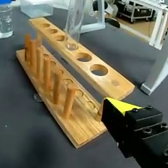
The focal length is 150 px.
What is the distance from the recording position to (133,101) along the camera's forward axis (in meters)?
0.267

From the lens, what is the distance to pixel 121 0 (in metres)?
3.031

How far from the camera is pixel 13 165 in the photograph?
0.496 feet

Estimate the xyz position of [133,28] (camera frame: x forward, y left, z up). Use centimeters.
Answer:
(286.4, -107.0, 106.7)

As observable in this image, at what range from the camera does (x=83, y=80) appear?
294mm

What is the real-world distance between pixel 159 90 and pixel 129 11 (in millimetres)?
3196

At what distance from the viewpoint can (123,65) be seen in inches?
13.74

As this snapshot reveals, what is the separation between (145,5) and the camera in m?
1.539

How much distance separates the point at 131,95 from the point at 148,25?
357.7 cm

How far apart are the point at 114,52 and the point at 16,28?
312 mm

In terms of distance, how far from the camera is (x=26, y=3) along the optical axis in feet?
1.623

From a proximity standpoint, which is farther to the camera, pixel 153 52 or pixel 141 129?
pixel 153 52

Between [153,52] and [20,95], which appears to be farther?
[153,52]

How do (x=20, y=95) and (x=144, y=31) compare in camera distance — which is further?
(x=144, y=31)

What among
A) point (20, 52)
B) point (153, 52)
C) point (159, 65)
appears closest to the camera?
point (159, 65)

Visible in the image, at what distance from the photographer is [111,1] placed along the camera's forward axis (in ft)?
9.898

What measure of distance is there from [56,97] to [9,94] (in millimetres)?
87

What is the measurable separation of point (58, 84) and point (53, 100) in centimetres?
3.5

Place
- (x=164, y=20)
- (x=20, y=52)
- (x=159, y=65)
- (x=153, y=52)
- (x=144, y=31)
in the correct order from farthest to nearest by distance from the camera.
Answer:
(x=144, y=31) > (x=164, y=20) > (x=153, y=52) > (x=20, y=52) > (x=159, y=65)

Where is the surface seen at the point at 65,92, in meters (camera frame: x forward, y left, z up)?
(0.240, 0.030, -0.014)

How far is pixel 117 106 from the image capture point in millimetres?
117

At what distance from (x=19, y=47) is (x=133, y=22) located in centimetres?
338.6

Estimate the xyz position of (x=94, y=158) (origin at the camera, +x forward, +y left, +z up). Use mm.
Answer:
(182, -19, -99)
